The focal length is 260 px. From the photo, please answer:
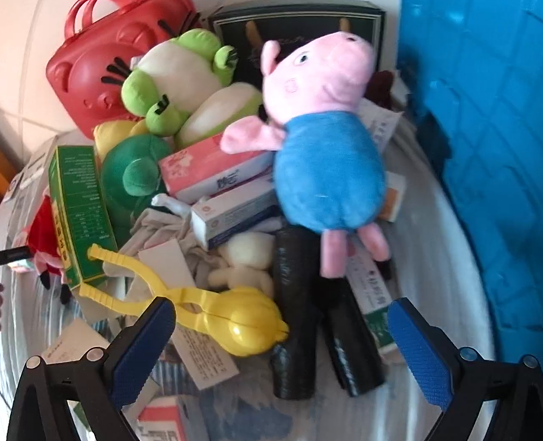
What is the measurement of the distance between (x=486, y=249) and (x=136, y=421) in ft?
1.094

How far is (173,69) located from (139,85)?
0.043 metres

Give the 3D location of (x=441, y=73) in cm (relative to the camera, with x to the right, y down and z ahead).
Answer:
(15.4, -13.7, 16.9)

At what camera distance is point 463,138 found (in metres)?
0.166

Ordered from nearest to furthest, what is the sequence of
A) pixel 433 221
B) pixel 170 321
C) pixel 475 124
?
pixel 170 321
pixel 475 124
pixel 433 221

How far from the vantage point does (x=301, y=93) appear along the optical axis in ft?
0.611

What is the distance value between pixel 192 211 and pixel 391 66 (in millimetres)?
402

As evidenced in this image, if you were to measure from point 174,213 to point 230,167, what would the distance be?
6.9cm

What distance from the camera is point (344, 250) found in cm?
20.0

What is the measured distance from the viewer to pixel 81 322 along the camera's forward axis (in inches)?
7.80

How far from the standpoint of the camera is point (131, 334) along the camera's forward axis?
0.075 metres

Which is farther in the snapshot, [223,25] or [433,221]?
[223,25]

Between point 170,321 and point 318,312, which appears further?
point 318,312

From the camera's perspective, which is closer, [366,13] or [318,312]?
[318,312]

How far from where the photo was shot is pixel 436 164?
239mm

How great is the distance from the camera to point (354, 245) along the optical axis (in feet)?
0.755

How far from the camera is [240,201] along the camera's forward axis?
23.0 centimetres

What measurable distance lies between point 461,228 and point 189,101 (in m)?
0.341

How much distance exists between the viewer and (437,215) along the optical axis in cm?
25.1

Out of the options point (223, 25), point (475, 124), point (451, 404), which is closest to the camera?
point (451, 404)

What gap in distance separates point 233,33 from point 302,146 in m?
0.267

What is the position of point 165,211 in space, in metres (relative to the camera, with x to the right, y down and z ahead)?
(-0.105, -0.009, 0.240)

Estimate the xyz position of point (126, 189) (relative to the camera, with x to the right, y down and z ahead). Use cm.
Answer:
(-13.8, -3.0, 21.5)
